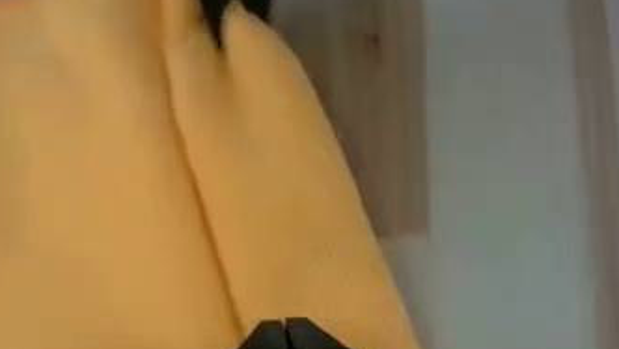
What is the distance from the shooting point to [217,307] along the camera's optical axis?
0.15 metres

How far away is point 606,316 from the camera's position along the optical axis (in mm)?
141

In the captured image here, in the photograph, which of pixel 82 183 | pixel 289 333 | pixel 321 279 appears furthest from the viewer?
pixel 82 183

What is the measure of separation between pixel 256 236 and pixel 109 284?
1.77 inches

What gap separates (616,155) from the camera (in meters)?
0.16

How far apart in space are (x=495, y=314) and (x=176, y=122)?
0.325ft

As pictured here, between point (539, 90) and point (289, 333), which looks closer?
point (289, 333)

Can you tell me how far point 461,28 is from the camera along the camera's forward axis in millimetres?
179

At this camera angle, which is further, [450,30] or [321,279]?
[450,30]

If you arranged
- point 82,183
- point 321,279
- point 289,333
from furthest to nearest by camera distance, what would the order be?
1. point 82,183
2. point 321,279
3. point 289,333

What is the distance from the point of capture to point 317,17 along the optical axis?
19.0 cm

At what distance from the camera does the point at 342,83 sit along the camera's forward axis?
179 mm

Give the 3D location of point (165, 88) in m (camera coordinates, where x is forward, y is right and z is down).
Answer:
(0.181, -0.044, -0.026)

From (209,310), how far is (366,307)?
40 millimetres

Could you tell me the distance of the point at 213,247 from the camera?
0.16 meters

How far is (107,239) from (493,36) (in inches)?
4.73

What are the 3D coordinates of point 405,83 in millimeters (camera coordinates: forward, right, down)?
(175, 25, -25)

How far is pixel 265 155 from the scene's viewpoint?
16.2cm

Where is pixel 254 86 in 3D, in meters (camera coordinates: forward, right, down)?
(0.170, -0.016, -0.024)

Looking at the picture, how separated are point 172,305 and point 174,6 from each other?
91 mm

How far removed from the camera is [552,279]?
0.479ft

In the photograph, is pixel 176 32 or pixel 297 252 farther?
pixel 176 32
